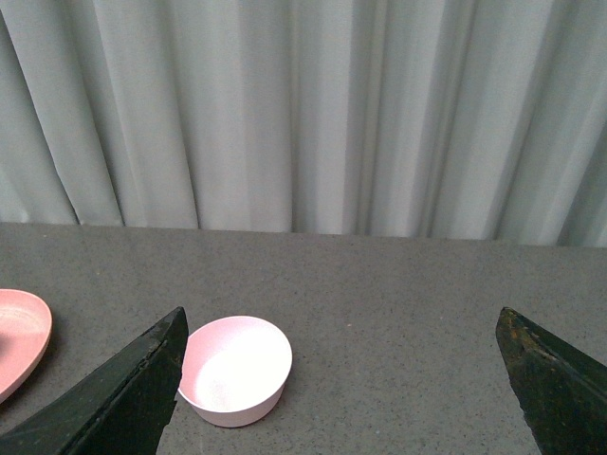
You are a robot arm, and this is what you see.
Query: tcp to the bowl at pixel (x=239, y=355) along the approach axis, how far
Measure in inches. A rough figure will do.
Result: Approximately 9 in.
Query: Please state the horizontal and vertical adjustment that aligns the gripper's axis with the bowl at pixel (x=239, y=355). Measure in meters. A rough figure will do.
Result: Left by 0.09 m and down by 0.28 m.
